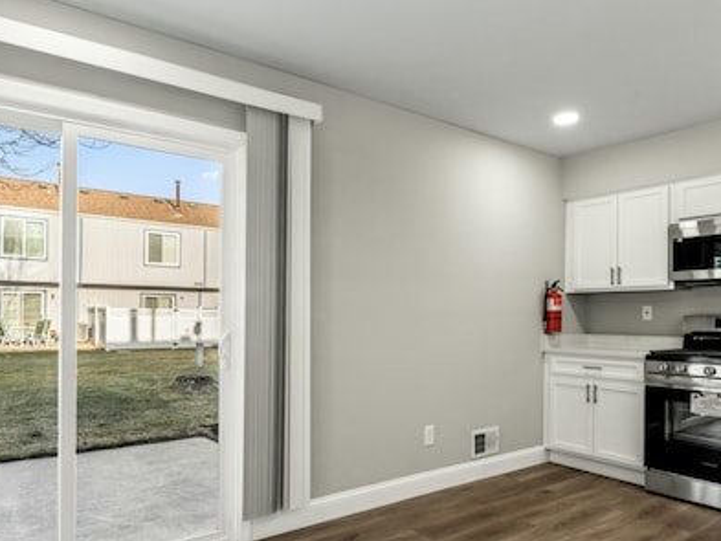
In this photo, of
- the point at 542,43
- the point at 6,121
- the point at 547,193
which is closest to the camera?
the point at 6,121

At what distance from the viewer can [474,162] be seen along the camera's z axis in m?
4.23

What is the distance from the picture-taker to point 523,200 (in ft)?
15.1

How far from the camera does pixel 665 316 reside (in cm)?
444

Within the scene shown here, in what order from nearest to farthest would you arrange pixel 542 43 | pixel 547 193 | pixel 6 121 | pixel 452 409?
1. pixel 6 121
2. pixel 542 43
3. pixel 452 409
4. pixel 547 193

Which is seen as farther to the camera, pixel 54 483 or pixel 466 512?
pixel 466 512

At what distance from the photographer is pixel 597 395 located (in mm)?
4262

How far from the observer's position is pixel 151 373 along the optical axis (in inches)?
110

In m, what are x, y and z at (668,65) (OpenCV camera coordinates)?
(1.67, -1.10, 3.18)

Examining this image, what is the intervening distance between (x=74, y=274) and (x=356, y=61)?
1.83 meters

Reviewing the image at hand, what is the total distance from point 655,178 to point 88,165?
12.9 feet

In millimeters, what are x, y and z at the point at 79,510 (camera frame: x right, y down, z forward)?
(-1392, 1193, 2606)

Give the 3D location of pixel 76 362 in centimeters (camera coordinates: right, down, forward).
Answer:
(-132, 43, 249)

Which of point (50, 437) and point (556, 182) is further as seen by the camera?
point (556, 182)

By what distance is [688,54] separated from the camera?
3.06 metres

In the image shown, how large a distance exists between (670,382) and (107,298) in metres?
3.55

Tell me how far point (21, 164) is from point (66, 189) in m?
0.23

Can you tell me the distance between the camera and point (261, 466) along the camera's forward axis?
2.90m

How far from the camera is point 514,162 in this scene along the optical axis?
14.9 feet

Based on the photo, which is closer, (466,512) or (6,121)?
(6,121)

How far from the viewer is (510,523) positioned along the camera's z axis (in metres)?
3.19

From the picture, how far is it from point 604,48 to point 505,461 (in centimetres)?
289

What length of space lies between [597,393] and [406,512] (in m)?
1.88
